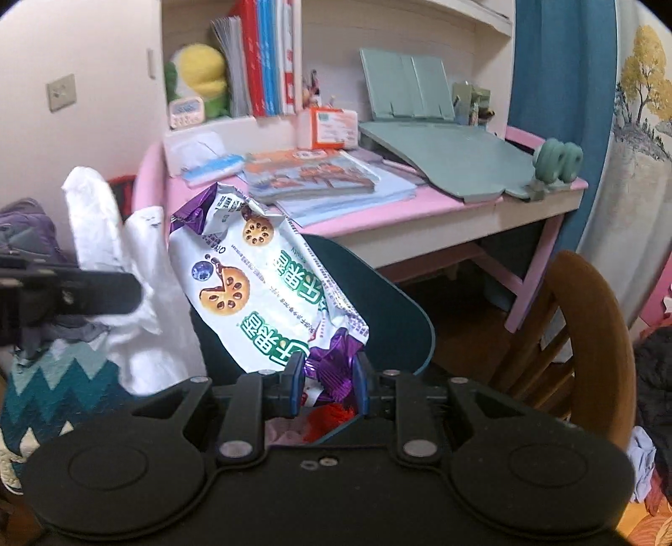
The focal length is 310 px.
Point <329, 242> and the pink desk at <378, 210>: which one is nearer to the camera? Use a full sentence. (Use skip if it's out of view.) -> Depth-wise, of point <329, 242> and the pink desk at <378, 210>, the nearer is point <329, 242>.
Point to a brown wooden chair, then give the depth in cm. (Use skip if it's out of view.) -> <588, 328>, 23cm
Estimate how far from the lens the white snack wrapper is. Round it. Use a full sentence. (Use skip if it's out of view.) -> The camera depth at the white snack wrapper is 18cm.
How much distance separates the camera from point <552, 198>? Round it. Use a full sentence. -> Point <552, 198> appears at a camera distance of 61cm.
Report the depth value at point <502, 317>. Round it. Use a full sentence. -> From the viewpoint of this photo, point <502, 317> is 124cm away.
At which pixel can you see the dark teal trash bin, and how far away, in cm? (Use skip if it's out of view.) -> <395, 311>, 30cm
